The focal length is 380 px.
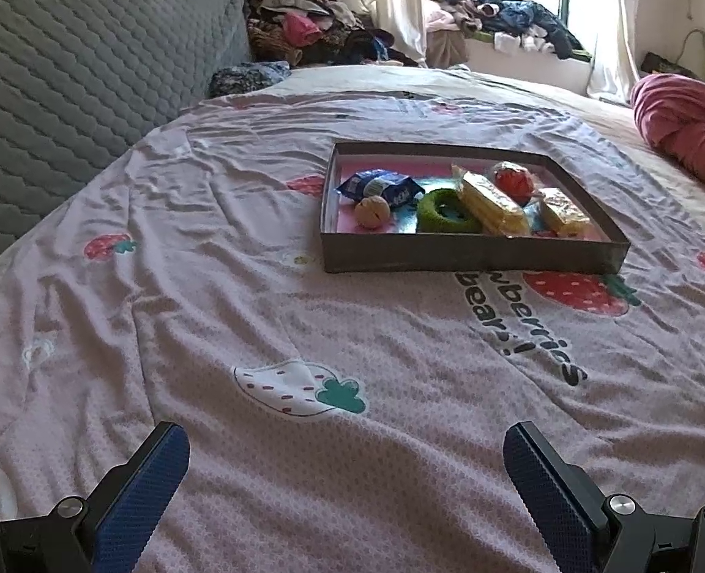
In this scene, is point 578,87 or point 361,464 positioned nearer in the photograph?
point 361,464

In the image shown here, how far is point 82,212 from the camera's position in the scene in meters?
0.40

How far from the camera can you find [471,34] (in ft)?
7.25

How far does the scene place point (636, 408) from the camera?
18.3 cm

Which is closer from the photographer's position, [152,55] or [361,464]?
[361,464]

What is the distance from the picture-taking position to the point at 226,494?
0.525 feet

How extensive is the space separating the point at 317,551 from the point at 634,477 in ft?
0.57

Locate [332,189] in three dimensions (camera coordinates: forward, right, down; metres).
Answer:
(0.409, -0.022, -0.107)

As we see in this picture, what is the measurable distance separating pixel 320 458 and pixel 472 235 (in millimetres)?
213

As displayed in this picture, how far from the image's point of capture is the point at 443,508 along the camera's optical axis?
0.15 meters

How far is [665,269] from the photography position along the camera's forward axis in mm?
310

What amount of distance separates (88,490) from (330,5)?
2289 millimetres

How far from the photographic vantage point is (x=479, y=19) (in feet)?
7.16

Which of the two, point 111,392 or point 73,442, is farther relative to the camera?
point 111,392

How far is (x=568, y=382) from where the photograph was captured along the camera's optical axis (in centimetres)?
20.8

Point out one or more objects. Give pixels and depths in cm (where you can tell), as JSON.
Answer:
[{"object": "blue snack packet", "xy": [380, 187], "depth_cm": 37.8}, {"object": "pink strawberry-print bedspread", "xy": [246, 288], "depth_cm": 29.3}, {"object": "green ring", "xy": [445, 212]}, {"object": "yellow wrapped snack", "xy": [491, 201], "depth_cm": 31.5}]

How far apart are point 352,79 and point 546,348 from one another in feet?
4.00

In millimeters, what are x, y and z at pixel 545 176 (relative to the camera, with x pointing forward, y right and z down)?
(470, 272, -160)
